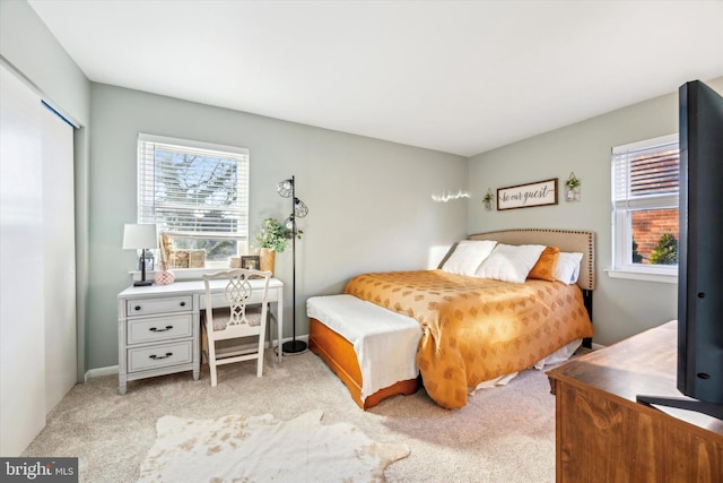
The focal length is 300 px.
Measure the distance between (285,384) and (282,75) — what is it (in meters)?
2.44

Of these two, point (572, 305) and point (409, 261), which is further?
point (409, 261)

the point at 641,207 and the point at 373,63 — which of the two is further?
the point at 641,207

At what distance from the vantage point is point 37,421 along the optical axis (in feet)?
5.76

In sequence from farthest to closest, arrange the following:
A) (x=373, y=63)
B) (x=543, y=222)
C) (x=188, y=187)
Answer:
(x=543, y=222) → (x=188, y=187) → (x=373, y=63)

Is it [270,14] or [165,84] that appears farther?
[165,84]

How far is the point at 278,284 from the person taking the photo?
9.06 feet

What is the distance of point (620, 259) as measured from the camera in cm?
301

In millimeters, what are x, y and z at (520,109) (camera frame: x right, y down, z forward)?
(1564, -1302, 2988)

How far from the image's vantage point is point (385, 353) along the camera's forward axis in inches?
81.9

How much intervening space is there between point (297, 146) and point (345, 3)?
1.78 metres

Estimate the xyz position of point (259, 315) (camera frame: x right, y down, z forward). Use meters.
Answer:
(-0.88, 0.64, 2.62)

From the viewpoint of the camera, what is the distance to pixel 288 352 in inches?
117

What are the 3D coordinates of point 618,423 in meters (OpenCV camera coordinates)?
(0.63, 0.45, 0.74)

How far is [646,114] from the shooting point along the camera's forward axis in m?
2.79

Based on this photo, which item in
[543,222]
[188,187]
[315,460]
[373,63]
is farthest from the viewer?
[543,222]

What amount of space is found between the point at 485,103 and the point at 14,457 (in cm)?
401

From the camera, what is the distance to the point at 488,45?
6.64 ft

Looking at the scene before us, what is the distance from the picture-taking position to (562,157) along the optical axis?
344 centimetres

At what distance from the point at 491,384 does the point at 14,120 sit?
11.1ft

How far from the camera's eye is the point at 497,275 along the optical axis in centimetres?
329

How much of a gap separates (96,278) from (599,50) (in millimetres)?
4132

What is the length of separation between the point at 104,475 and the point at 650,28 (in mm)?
3887
